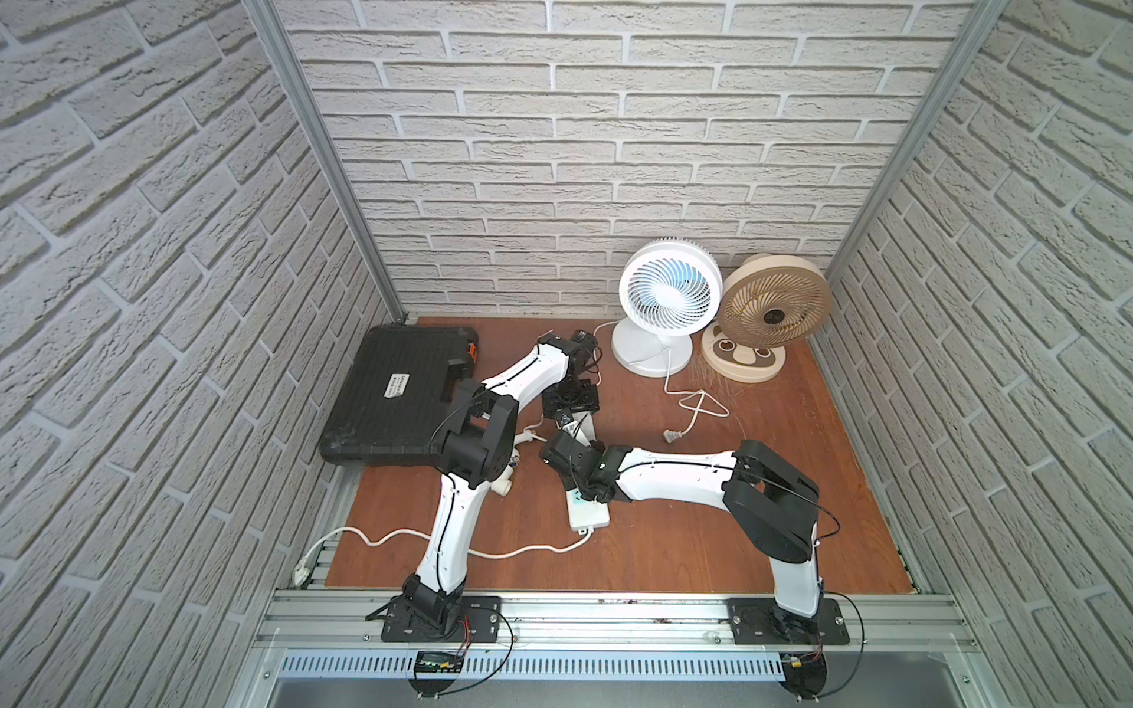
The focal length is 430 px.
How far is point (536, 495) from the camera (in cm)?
90.8
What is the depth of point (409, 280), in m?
1.175
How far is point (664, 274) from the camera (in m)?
0.892
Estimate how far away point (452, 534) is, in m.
0.622
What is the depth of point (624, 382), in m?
1.090
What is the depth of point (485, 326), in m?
1.222
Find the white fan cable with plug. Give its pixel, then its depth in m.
(698, 402), 0.926 m
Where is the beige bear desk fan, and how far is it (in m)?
(769, 303), 0.919 m
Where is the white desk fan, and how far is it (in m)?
(669, 289), 0.905 m
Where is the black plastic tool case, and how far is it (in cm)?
(402, 387), 98.2 cm
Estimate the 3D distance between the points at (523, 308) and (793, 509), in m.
0.917
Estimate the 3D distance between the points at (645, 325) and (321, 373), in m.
0.716
